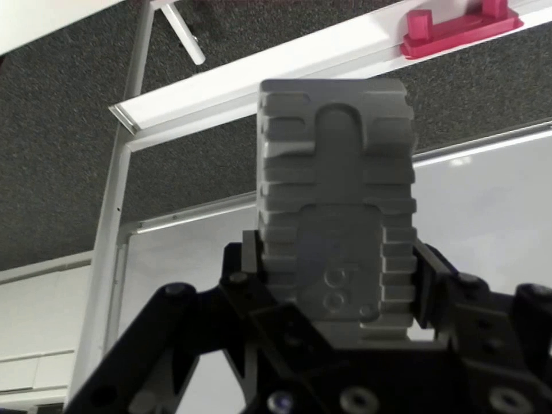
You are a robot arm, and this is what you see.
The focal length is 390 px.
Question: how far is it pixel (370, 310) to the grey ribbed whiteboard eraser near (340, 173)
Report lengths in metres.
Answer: 0.050m

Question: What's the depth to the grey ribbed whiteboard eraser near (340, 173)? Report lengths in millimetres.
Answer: 141mm

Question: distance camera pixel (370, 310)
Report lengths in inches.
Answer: 5.6in

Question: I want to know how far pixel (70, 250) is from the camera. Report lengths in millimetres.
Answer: 2568mm

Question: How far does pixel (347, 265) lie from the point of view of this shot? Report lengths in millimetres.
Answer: 141mm

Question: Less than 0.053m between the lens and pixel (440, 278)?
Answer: no

